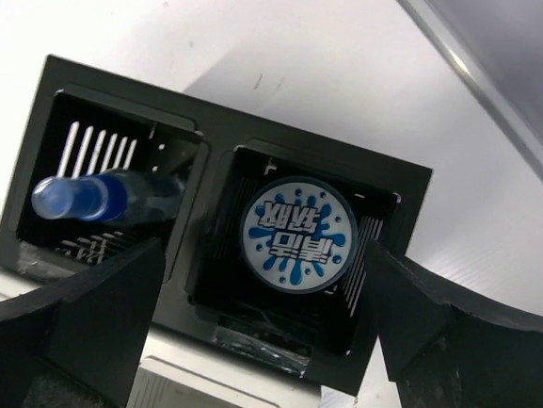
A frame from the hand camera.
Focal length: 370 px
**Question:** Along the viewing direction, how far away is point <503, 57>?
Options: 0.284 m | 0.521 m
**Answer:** 0.284 m

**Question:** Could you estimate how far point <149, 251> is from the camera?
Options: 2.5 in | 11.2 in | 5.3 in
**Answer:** 5.3 in

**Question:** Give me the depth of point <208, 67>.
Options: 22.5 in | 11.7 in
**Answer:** 11.7 in

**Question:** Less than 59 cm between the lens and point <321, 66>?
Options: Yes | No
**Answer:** Yes

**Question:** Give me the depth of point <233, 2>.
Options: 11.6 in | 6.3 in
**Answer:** 11.6 in

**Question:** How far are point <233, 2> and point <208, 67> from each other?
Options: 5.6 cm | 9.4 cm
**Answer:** 5.6 cm

